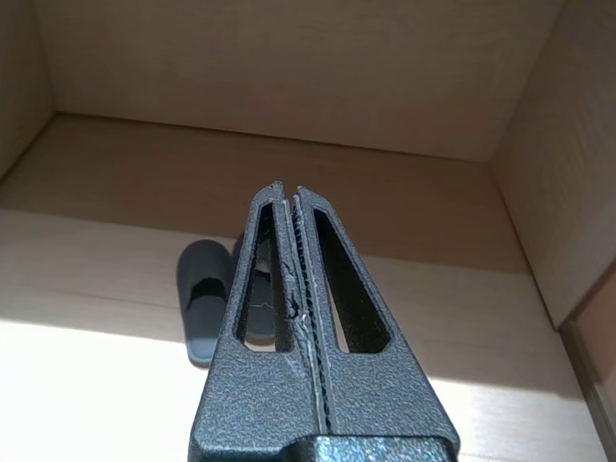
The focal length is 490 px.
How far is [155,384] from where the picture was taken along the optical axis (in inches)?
30.10

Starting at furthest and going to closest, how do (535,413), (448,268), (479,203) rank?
(479,203), (448,268), (535,413)

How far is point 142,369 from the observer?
0.78 metres

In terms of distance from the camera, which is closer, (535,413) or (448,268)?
(535,413)

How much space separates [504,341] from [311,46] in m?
0.74

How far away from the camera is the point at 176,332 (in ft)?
2.75

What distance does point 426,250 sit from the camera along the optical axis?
41.73 inches

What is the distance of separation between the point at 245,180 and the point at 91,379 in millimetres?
570

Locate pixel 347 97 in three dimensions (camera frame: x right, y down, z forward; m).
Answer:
(0.093, -0.328, 1.205)

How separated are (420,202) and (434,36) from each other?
369mm

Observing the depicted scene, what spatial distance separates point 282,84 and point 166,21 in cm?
31.0

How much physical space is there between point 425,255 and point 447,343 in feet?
0.69

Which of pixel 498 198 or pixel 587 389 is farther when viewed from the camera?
pixel 498 198

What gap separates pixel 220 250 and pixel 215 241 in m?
0.08

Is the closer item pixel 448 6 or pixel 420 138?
pixel 448 6

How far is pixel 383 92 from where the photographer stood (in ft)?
3.91

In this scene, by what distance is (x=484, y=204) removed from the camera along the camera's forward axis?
1.20m

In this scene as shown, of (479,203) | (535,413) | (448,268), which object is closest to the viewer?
(535,413)

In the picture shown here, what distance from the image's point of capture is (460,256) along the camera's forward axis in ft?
3.48

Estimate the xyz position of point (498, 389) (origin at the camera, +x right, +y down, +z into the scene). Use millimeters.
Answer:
(310, 261, 849)

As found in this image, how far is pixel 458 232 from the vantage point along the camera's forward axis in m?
1.11

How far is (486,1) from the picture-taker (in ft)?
3.44

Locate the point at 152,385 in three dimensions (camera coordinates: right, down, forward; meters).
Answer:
(-0.249, 0.246, 0.764)
